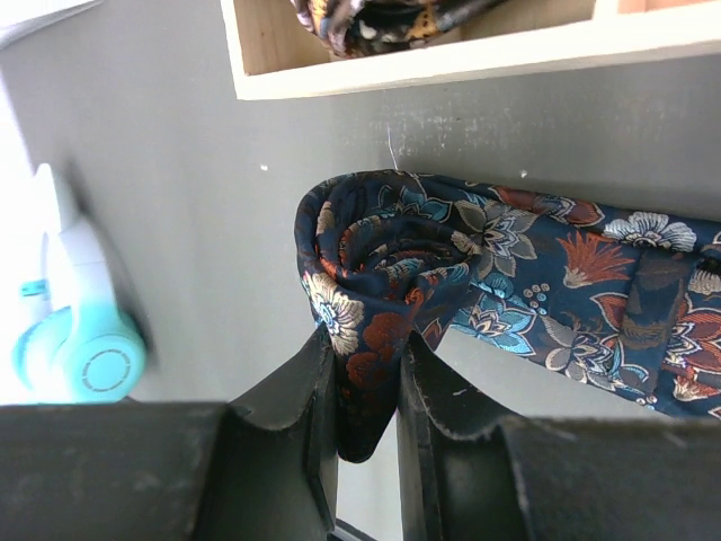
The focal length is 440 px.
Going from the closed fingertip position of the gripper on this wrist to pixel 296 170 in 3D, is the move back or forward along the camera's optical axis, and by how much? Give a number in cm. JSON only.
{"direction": "forward", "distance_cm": 6.4}

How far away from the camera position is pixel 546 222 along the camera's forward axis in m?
0.145

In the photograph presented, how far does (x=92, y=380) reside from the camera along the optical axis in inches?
13.04

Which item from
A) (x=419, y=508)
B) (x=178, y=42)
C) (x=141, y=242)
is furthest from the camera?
(x=141, y=242)

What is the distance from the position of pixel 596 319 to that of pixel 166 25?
0.834 ft

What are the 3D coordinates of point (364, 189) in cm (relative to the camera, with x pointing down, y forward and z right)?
(-2.6, 14.2, -0.1)

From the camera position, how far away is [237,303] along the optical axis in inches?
10.96

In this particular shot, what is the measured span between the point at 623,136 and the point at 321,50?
114 millimetres

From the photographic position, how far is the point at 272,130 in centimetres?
21.5

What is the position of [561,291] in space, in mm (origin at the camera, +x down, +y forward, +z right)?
(7, 146, 65)

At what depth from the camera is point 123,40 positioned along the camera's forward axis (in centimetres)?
26.2

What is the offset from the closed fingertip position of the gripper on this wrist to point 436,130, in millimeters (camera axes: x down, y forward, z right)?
(-72, 17, 26)

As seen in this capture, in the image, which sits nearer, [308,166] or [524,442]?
[524,442]

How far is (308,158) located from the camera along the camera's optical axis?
0.207m

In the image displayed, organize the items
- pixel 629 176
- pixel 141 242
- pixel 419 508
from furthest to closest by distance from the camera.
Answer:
pixel 141 242 → pixel 629 176 → pixel 419 508

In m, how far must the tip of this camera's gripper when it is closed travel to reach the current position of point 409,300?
0.047

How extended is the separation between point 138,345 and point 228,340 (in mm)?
111

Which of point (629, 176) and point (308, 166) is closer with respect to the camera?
point (629, 176)

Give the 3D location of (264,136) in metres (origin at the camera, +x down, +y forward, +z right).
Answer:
(-0.067, 0.219, -0.051)

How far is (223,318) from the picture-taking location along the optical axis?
294 mm

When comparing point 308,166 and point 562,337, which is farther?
point 308,166

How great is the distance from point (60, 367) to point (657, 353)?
36.7 cm

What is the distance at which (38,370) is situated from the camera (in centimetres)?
33.0

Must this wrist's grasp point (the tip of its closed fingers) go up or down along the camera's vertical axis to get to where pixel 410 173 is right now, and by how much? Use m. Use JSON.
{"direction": "up", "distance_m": 0.055}

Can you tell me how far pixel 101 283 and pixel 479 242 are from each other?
30.7 centimetres

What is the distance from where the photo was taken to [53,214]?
334 millimetres
